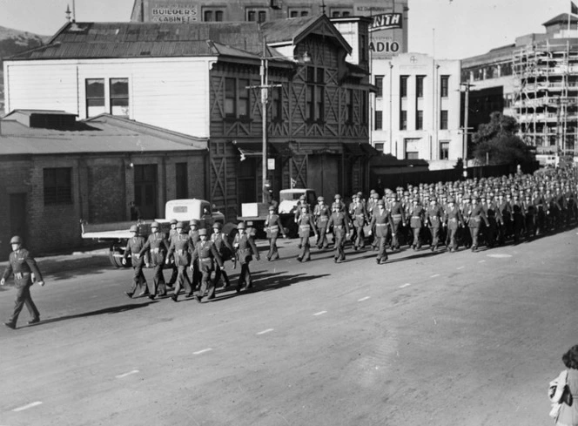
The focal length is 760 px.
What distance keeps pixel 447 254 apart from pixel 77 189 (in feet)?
44.5

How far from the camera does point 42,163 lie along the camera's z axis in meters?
26.8

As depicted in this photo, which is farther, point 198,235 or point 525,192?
point 525,192

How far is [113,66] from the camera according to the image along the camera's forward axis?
3747 centimetres

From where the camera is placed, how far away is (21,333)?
1428cm

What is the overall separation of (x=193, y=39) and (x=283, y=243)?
52.8ft

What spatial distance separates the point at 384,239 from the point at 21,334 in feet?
38.3

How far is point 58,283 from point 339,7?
60.5 meters

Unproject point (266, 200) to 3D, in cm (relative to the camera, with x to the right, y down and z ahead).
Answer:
(-94, -52, 3241)

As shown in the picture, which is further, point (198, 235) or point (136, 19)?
point (136, 19)

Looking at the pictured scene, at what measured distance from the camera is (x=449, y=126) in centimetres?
7544

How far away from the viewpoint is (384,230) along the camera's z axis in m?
22.7

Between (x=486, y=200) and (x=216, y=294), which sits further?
(x=486, y=200)

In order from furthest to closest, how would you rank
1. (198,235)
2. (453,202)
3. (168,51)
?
(168,51) → (453,202) → (198,235)

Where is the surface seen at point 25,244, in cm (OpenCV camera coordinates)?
(-894, 106, 2597)

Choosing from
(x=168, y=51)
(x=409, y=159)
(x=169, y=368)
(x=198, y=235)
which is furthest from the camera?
(x=409, y=159)

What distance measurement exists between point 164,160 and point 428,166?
42222mm

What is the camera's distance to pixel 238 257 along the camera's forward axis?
734 inches

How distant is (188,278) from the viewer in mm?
18094

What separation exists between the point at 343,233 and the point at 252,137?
16.8 meters

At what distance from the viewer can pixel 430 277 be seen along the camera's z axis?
20031 millimetres

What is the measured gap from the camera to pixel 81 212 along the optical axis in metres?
28.4

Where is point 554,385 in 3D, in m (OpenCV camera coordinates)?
(2.68, 1.74, 7.73)
